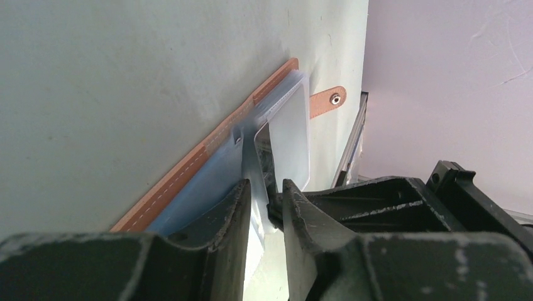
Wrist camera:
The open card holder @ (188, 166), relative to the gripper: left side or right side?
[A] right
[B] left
[B] left
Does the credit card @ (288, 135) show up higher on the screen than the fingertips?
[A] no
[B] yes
[B] yes
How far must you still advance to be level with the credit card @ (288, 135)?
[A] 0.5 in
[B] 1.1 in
[B] 1.1 in
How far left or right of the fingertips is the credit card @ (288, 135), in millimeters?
14 mm right.
